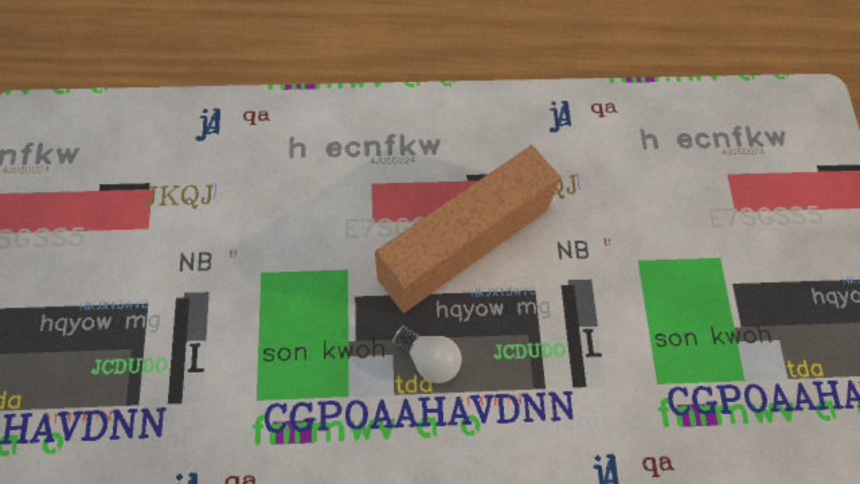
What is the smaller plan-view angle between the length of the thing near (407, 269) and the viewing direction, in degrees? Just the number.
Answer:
48
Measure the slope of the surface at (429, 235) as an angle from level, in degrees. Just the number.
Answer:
0
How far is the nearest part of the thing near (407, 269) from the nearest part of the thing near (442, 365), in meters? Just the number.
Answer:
0.01
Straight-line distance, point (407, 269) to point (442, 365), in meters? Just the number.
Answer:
0.06
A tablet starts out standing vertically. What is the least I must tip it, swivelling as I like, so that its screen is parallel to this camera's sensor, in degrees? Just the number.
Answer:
68
